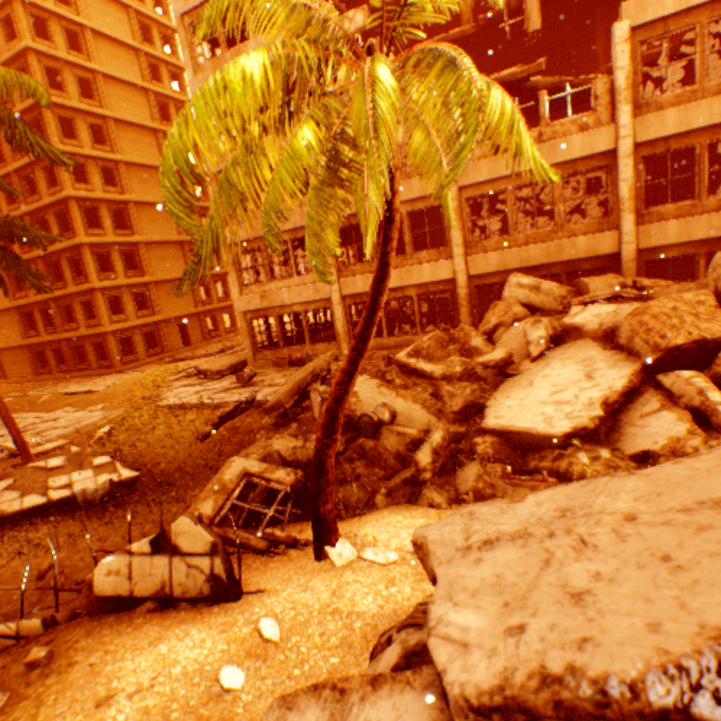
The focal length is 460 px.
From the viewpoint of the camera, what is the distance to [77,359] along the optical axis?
113 feet

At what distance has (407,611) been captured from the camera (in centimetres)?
539

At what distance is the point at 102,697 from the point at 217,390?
1388 cm

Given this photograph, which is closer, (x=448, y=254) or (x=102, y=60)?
(x=448, y=254)

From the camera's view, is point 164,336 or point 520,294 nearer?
point 520,294

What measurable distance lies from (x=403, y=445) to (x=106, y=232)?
32.1 meters

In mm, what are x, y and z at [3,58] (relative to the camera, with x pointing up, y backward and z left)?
(19769, -29396, 23487)

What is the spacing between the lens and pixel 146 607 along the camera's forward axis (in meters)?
5.65

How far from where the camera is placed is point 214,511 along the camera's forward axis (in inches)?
285

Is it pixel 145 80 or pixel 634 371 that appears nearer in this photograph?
pixel 634 371

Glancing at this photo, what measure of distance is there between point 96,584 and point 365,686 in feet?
14.5

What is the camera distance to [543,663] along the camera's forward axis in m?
2.58

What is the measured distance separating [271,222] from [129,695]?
19.2ft

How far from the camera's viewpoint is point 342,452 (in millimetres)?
8933

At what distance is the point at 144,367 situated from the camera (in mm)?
33301

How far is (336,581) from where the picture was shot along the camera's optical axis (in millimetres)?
6102

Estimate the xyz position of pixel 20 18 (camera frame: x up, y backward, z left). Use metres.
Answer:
(21.57, -28.50, 21.51)

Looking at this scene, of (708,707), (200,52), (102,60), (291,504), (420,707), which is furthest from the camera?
(200,52)

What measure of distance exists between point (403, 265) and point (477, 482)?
1103 centimetres

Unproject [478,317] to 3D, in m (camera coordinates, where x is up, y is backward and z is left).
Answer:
(1.51, -17.47, -4.22)

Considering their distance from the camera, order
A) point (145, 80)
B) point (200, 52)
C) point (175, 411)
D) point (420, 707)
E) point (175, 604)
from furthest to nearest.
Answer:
point (200, 52)
point (145, 80)
point (175, 411)
point (175, 604)
point (420, 707)

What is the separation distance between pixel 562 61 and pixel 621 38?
13.2 metres

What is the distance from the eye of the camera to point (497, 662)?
2.71m
